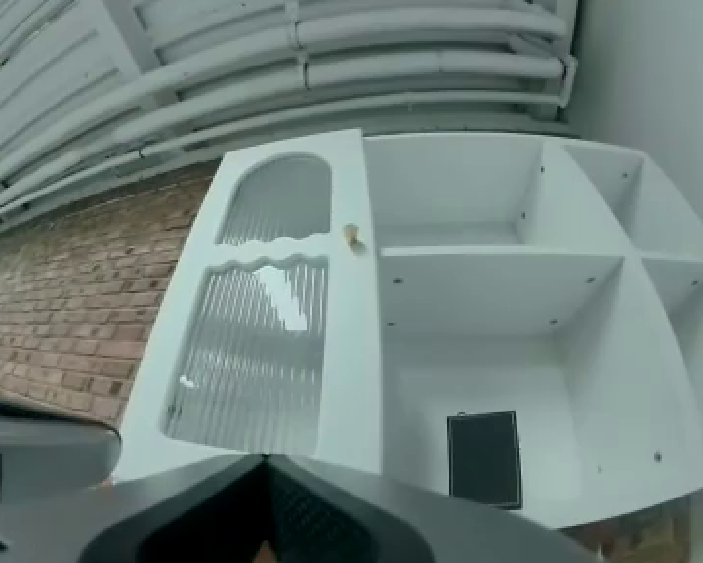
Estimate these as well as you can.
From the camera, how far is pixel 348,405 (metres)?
0.276

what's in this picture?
a white cabinet with its ribbed-glass door open, showing shelves and a dark rectangular item inside, with a brick surface and white pipes around it.

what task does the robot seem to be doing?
maybe opening or closing a cabinet

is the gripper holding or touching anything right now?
nothing that i can see

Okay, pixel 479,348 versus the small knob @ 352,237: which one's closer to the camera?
small knob @ 352,237

